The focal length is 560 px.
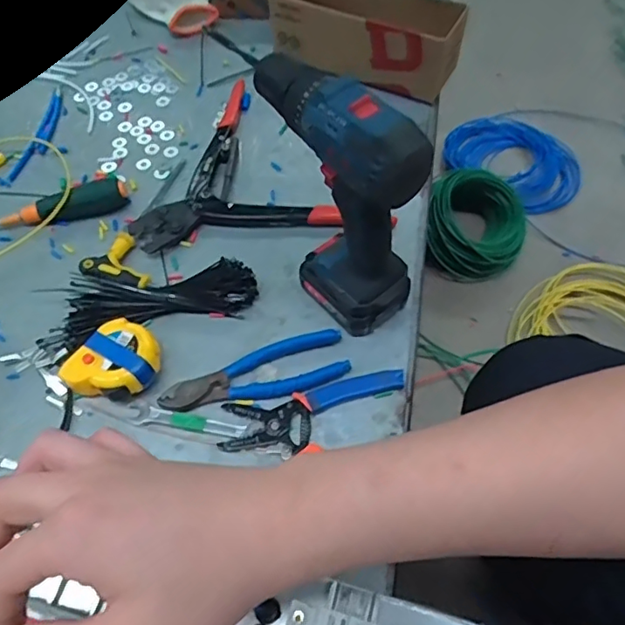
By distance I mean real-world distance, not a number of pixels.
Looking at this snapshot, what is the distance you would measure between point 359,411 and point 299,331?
9.3cm

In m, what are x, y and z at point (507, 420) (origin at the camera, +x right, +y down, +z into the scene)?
(0.098, 0.054, 0.281)

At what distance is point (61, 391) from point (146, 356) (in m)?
0.09

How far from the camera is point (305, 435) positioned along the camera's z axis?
469 millimetres

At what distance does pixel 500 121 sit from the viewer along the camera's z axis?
4.533ft

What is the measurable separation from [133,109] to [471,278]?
2.237ft

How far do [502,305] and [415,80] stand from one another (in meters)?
0.54

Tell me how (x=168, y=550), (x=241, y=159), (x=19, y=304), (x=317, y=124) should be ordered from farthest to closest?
(x=241, y=159), (x=19, y=304), (x=317, y=124), (x=168, y=550)

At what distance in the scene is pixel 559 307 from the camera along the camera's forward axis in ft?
3.52

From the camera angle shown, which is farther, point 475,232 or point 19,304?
point 475,232

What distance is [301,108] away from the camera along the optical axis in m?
0.38

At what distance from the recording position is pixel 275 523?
0.802 ft

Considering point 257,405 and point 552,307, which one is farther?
point 552,307

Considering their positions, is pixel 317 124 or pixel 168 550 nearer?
pixel 168 550

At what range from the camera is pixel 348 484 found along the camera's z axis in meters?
0.26

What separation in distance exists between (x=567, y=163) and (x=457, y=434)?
123.4 cm

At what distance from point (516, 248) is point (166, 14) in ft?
2.44

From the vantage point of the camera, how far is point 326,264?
19.44 inches

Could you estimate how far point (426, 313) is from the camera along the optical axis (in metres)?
1.08

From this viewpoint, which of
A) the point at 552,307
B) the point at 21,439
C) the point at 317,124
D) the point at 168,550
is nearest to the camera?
the point at 168,550

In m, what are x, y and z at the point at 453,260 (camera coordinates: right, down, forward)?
(0.273, -0.101, 1.084)

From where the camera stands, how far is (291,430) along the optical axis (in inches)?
18.57

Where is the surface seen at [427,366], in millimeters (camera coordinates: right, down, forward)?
(207, 97, 1008)
